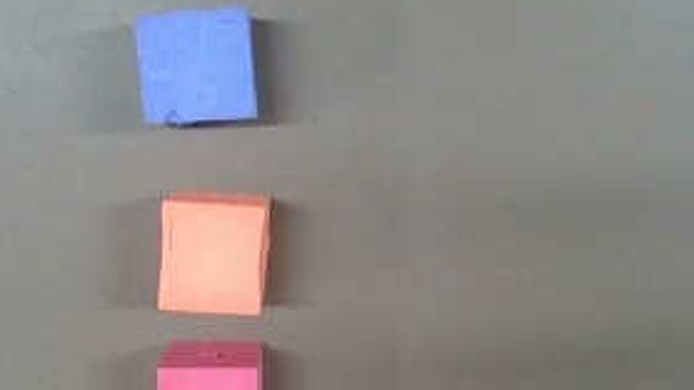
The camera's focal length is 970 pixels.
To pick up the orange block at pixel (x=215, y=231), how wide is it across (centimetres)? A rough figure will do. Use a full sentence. The width of the orange block at pixel (x=215, y=231) is 6cm.
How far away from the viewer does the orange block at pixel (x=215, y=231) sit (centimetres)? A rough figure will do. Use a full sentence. Looking through the camera, the orange block at pixel (x=215, y=231) is about 55cm away.
